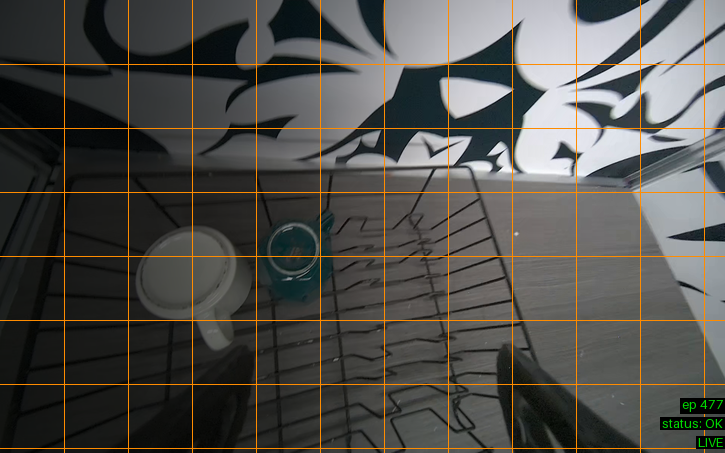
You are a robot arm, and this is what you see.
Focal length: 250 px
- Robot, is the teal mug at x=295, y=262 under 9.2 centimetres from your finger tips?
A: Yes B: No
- B
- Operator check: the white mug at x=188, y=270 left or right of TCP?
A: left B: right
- A
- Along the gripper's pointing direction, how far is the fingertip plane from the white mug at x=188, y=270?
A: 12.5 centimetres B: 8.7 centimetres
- A
